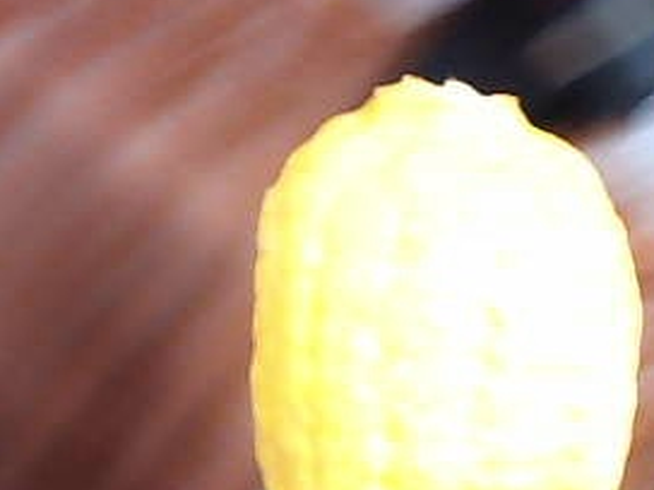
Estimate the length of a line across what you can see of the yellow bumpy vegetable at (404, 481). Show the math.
Physical size ≈ 3.7 cm
Endpoints: (266, 480), (617, 484)
Size in pixels = √((617 − 266)² + (484 − 480)²) = 351 px
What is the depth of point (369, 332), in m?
0.104
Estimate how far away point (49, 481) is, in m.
0.269
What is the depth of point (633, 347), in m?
0.118
